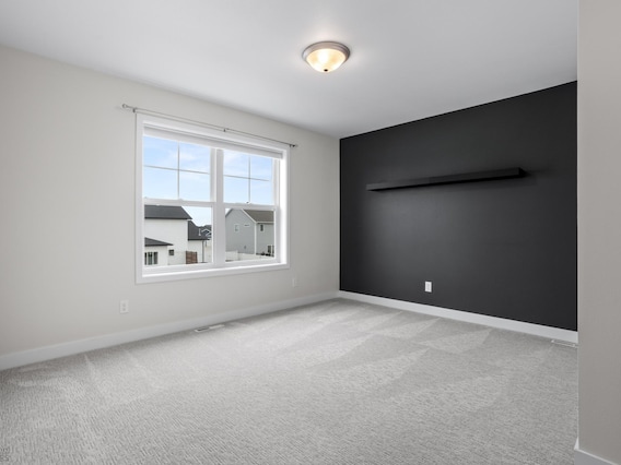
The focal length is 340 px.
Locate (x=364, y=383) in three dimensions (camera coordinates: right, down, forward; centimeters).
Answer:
(39, 109, 249)

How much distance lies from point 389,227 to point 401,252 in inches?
15.7

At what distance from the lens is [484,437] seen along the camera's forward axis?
1.89 m

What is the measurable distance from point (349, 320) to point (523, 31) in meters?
3.18

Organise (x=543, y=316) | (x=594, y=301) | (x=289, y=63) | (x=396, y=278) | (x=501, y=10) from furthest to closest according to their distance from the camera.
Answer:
(x=396, y=278)
(x=543, y=316)
(x=289, y=63)
(x=501, y=10)
(x=594, y=301)

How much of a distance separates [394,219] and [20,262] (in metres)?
4.18

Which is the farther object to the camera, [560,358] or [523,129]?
[523,129]

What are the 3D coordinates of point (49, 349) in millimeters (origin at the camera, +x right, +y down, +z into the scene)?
(-2172, 977, 2752)

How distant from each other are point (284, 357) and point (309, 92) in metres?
2.68

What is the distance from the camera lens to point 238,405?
84.5 inches

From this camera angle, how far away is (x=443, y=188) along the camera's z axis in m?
4.43

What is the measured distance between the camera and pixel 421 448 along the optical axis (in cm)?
178

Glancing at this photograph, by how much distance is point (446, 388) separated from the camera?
246 centimetres

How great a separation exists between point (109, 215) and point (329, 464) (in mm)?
2779

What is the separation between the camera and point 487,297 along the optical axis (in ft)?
13.4

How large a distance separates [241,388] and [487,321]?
9.97 feet

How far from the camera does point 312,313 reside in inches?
175

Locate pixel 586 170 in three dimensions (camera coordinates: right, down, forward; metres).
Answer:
(1.25, -0.28, 1.62)

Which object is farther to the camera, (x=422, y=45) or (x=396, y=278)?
(x=396, y=278)

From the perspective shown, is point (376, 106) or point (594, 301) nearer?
point (594, 301)

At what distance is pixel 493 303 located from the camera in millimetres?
4051

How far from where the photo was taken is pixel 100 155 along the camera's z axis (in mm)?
3067

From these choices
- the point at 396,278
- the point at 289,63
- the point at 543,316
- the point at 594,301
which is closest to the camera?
the point at 594,301
